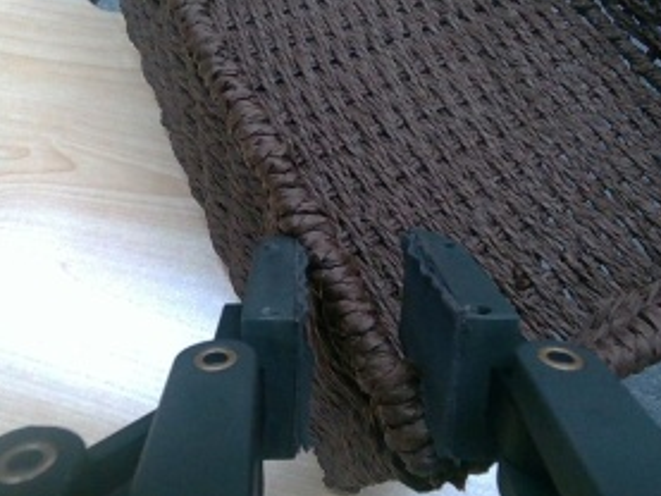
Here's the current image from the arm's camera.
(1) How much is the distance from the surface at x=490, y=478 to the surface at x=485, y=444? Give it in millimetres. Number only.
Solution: 132
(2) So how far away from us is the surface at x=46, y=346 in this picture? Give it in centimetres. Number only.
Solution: 20.6
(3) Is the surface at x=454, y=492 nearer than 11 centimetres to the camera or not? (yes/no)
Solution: No
